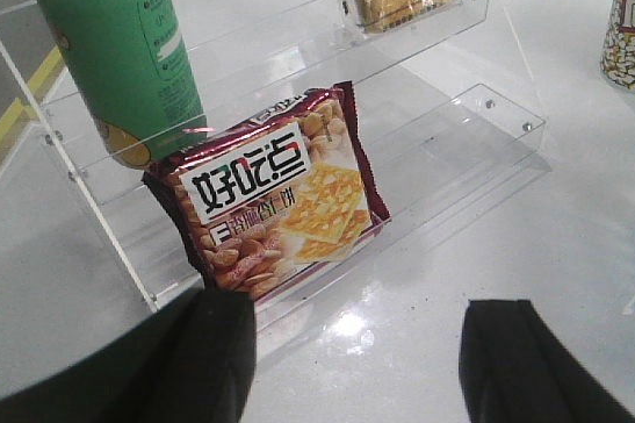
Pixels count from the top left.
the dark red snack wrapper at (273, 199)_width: 13.4 cm
